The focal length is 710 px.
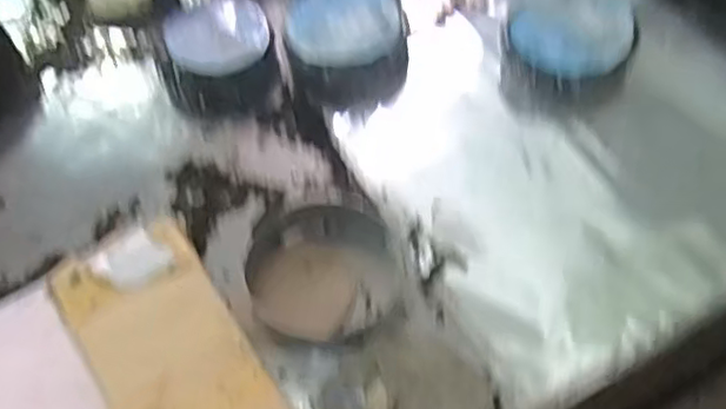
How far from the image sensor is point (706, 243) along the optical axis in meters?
0.840

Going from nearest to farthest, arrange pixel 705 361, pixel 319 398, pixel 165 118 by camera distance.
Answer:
pixel 319 398 → pixel 165 118 → pixel 705 361

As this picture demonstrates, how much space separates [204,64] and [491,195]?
1.413ft

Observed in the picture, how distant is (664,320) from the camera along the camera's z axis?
784mm

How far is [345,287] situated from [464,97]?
33.7cm

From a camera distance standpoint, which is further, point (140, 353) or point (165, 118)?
point (165, 118)

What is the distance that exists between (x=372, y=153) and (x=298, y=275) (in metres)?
0.205

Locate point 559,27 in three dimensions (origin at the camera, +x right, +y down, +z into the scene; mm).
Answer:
(255, -226, 958)

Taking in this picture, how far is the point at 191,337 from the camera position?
77.0 centimetres

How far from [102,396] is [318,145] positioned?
1.377ft

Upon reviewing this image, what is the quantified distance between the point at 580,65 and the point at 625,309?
31.7 centimetres

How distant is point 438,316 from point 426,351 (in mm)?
55

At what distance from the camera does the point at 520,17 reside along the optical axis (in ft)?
3.309

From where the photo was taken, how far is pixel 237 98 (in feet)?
3.329

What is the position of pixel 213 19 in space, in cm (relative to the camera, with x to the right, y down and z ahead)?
(-20.8, -25.3, 103.1)

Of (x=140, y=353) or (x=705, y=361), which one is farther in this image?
(x=705, y=361)

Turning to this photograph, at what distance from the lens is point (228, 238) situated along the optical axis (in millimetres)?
896

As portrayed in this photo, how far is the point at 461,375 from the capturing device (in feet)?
2.437

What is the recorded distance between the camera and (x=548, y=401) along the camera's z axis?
2.405ft

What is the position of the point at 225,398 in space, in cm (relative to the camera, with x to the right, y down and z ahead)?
(-14.5, 20.4, 73.3)

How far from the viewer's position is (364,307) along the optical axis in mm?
820

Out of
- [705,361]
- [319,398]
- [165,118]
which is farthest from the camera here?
[705,361]
